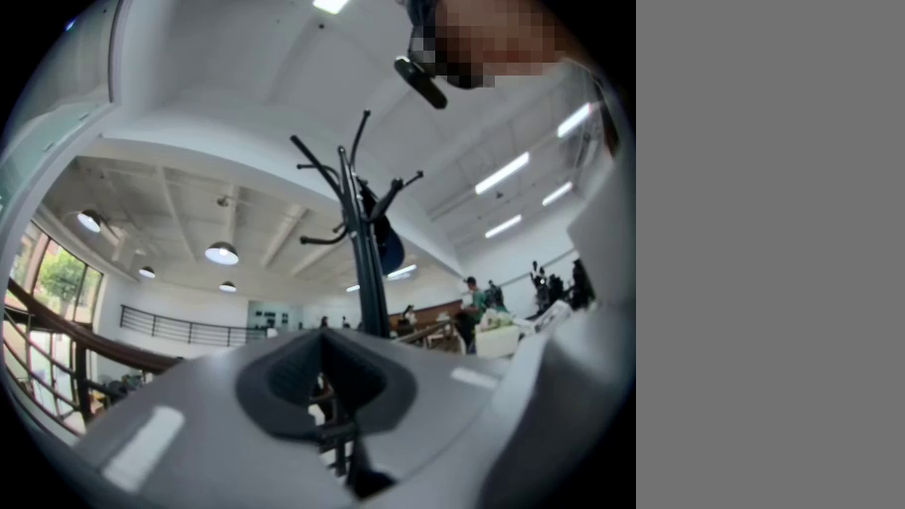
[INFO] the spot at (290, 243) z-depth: 4.5 meters
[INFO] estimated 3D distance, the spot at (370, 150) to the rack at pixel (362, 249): 2.8 meters
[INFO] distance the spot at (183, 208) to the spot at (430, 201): 6.0 meters
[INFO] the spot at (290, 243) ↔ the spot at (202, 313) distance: 3.9 meters
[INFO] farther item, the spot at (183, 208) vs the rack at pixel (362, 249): The spot at (183, 208)
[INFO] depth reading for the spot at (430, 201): 3.0 meters
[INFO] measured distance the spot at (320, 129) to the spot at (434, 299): 6.1 meters
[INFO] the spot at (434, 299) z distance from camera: 4.5 meters
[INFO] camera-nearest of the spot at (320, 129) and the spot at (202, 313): The spot at (320, 129)
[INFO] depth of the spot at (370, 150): 2.2 meters
